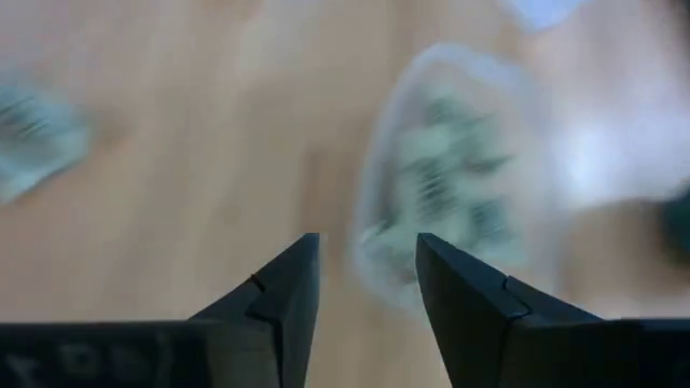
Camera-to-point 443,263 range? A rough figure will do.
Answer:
Looking through the camera, point 443,263 is about 0.09 m away.
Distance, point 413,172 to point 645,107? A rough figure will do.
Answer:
The 3D distance between point 413,172 and point 645,107 comes to 0.28 m.
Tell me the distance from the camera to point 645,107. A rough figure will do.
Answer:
In camera coordinates, point 645,107 has a depth of 0.31 m.
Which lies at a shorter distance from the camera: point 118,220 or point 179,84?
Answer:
Comparing how far point 118,220 and point 179,84 are from the camera, the nearer is point 118,220.
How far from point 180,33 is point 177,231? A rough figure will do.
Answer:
As the crow flies, point 177,231 to point 180,33 is 0.12 m.
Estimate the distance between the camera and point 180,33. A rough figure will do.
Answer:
Judging by eye, point 180,33 is 0.20 m from the camera.
